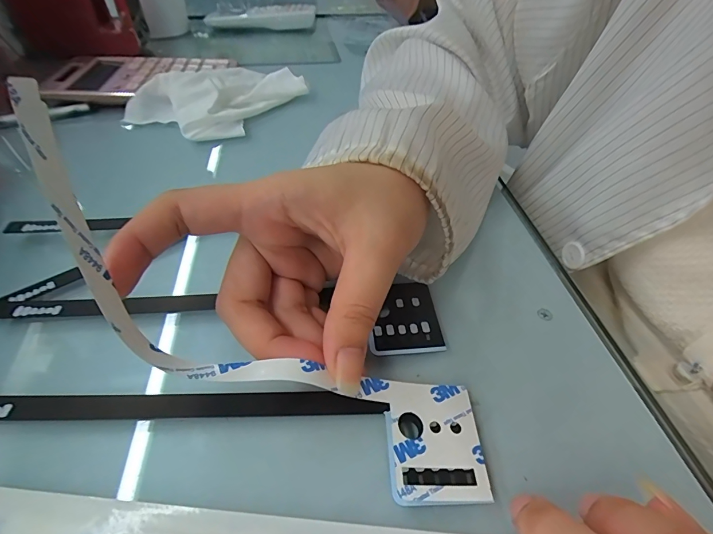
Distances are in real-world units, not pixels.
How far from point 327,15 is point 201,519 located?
2.257ft

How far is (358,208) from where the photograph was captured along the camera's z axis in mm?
163

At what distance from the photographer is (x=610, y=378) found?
20.4cm

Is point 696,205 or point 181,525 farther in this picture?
point 696,205

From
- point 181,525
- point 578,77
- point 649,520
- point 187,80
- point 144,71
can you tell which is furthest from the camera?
point 144,71

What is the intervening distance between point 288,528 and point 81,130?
406 mm

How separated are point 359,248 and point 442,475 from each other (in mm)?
92

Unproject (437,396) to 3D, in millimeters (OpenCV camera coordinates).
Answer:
(35, 56, 169)

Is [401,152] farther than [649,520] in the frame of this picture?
Yes

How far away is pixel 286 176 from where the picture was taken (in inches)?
6.50

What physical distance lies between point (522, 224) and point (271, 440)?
0.670 feet

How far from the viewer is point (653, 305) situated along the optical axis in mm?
214

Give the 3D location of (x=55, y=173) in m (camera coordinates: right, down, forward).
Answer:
(-0.094, -0.029, 0.123)

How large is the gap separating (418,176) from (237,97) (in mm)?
274

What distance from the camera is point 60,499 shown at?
0.137 m

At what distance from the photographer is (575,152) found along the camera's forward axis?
0.242m

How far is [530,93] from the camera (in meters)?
0.282

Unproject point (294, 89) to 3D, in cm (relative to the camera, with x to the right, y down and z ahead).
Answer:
(-6.3, -18.1, 39.9)

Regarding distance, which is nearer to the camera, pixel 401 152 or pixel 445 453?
pixel 445 453

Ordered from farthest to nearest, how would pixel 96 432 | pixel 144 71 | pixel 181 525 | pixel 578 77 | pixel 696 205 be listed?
pixel 144 71
pixel 578 77
pixel 696 205
pixel 96 432
pixel 181 525

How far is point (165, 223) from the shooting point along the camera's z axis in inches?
6.00

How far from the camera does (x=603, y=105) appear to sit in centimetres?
22.7
